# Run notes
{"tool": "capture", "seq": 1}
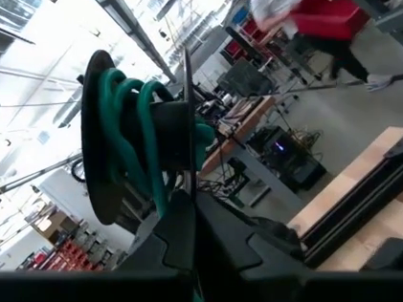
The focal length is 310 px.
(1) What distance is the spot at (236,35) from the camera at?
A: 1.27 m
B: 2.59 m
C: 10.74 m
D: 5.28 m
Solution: D
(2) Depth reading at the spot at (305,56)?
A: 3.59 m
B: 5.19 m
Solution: B
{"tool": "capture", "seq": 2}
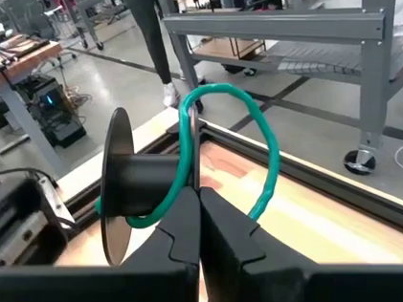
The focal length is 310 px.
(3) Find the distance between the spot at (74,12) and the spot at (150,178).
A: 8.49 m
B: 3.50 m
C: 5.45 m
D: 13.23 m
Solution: C
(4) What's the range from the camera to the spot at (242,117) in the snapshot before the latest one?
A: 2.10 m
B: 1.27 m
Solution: A
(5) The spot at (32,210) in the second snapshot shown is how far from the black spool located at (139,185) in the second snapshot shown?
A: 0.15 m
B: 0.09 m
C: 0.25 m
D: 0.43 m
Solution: B
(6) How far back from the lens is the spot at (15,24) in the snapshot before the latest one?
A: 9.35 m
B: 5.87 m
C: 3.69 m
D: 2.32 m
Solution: D
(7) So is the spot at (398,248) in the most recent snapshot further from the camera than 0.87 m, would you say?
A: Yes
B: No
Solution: B
